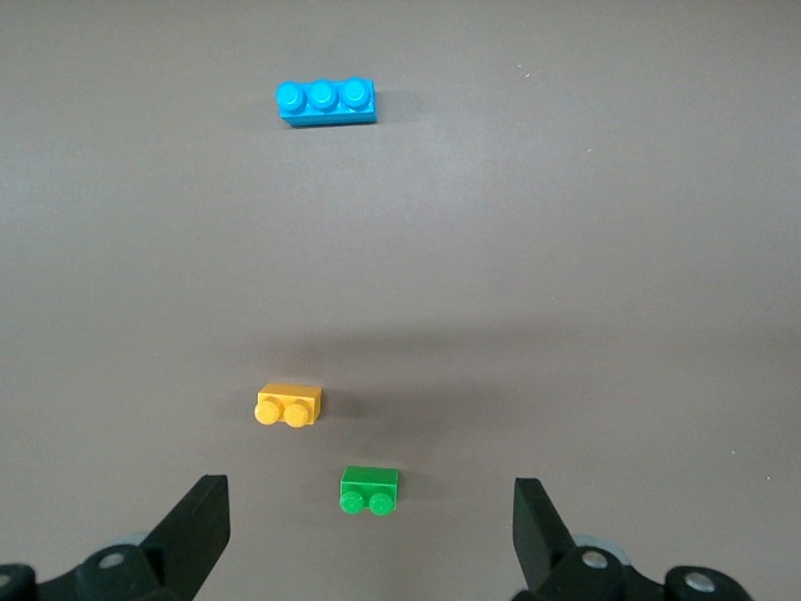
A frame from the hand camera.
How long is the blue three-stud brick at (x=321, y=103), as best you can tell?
~9.2 cm
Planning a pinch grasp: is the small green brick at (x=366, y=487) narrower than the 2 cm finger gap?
No
